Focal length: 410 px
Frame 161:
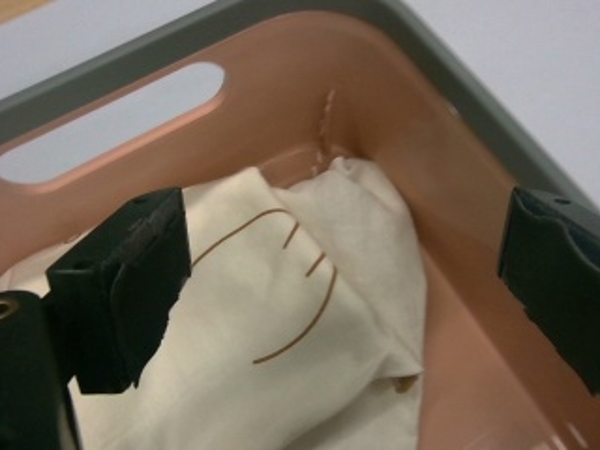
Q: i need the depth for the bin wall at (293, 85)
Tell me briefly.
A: Close to 173mm.
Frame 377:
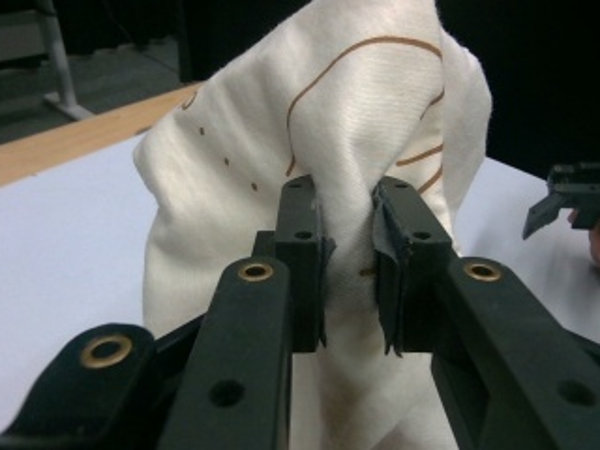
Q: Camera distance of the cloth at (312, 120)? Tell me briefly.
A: Depth: 106mm.
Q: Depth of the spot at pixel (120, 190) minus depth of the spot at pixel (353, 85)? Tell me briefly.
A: Around 287mm, I think.
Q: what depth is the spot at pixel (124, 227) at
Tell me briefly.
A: 351mm or so.
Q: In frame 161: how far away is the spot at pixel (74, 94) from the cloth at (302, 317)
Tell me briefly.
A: That's roughly 111mm.
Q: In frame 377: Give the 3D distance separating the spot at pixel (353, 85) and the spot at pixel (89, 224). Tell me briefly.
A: Best guess: 313mm.
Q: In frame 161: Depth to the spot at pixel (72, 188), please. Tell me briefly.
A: 161mm.
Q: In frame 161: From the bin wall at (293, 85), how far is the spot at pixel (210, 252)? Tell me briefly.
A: Just about 78mm.
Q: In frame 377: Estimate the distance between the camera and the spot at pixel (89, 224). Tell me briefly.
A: Roughly 348mm from the viewpoint.
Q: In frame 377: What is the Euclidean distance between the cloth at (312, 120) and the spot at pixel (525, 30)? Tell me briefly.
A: Roughly 648mm.
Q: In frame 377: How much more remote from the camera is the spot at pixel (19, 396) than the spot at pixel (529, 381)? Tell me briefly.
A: Roughly 183mm farther from the camera.
